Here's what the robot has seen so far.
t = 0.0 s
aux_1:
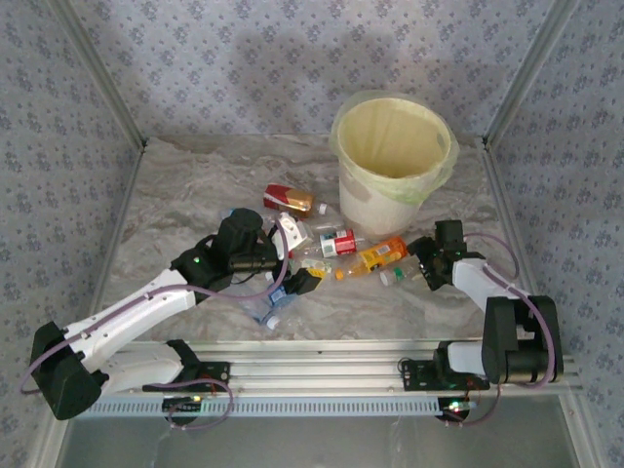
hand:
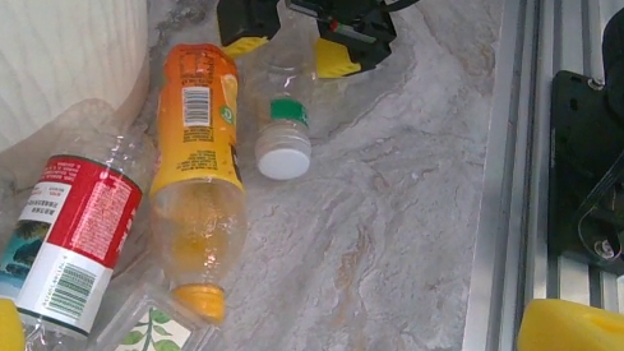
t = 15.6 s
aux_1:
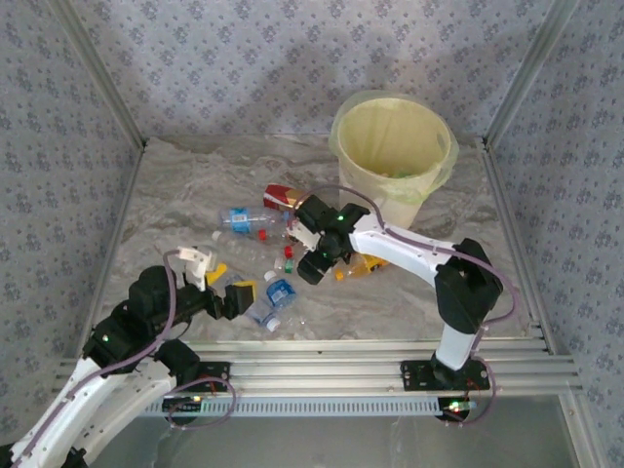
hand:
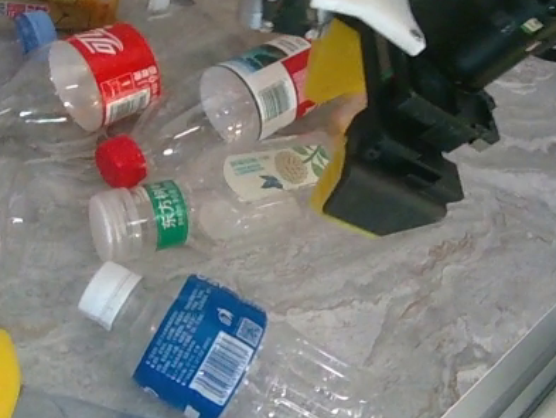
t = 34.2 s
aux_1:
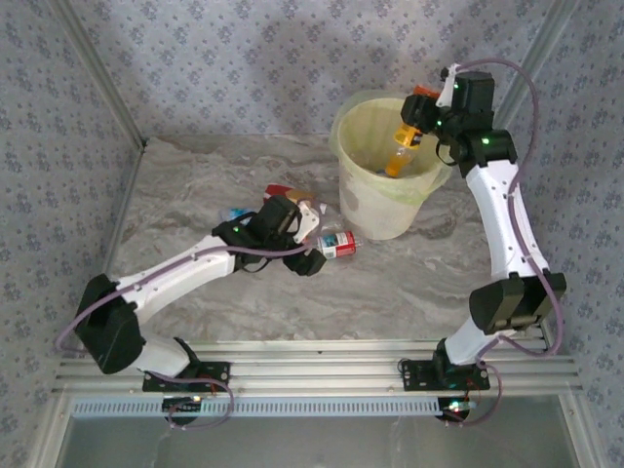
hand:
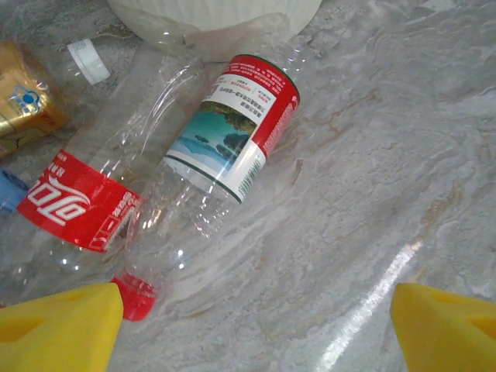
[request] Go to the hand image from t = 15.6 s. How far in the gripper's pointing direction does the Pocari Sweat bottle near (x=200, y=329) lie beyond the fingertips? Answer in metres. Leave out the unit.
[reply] 0.132
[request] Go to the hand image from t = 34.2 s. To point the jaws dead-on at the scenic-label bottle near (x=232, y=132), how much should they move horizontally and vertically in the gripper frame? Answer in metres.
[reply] left: 0.015, then up: 0.019
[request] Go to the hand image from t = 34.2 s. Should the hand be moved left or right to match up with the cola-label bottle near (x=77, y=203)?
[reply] left
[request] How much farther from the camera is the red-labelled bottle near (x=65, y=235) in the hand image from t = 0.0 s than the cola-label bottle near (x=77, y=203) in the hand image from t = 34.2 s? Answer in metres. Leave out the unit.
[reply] 0.092
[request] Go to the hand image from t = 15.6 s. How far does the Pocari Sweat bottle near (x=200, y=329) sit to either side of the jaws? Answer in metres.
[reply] left: 0.043
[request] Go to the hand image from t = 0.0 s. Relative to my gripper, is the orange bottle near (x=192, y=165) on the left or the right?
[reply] left
